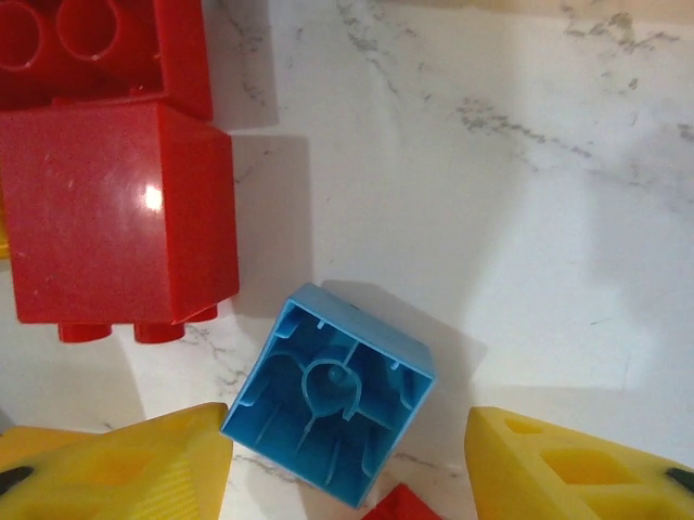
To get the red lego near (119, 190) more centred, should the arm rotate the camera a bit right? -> no
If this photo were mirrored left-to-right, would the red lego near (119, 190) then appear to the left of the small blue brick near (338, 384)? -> no
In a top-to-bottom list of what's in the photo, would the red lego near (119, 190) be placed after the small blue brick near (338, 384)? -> no
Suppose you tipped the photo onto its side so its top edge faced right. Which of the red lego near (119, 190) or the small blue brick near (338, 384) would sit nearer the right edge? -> the red lego
